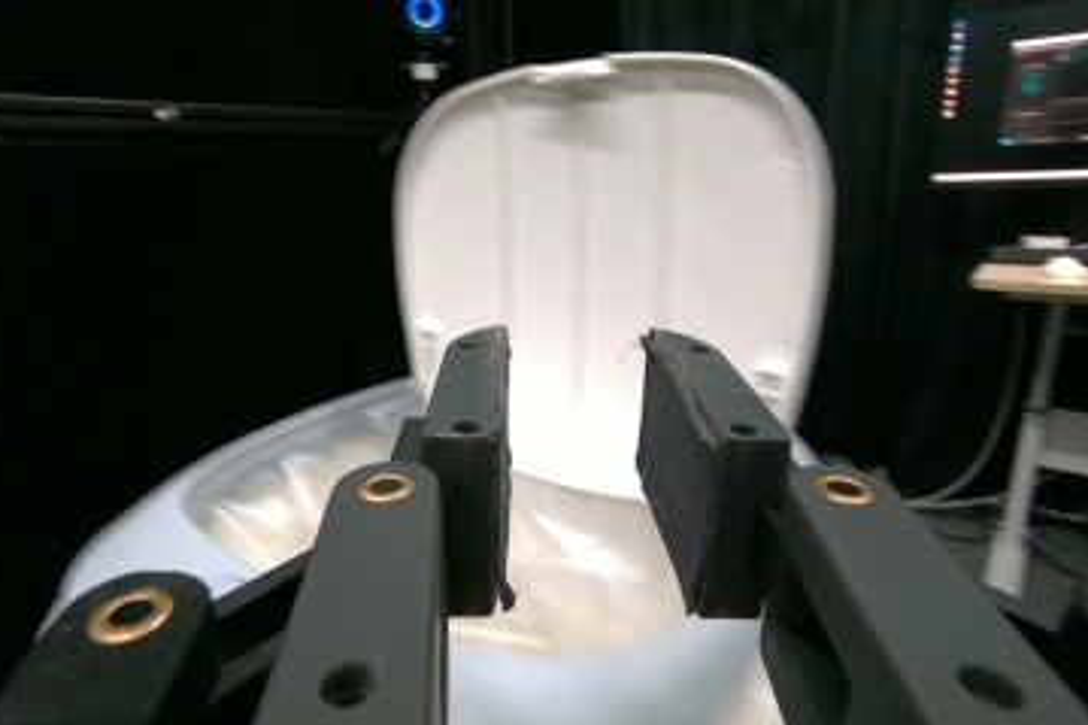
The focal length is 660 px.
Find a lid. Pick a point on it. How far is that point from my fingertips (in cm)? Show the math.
Where the fingertips would meet: pixel (575, 402), depth ~ 11.2 cm
Lid: pixel (616, 180), depth ~ 22.7 cm
Forward = object depth - fingertip depth = 22.7 - 11.2 = 11.5 cm
Right of the fingertips ~ 2.3 cm
Down from the fingertips ~ -7.0 cm
Straight-line distance = sqrt(forward**2 + right**2 + down**2) = sqrt(11.5**2 + 2.3**2 + (-7.0)**2) = 13.7 cm
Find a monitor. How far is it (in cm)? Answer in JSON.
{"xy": [1053, 98], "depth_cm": 136.3}
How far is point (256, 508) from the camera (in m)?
0.239
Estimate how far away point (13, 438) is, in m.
0.880
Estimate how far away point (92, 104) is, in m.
0.871
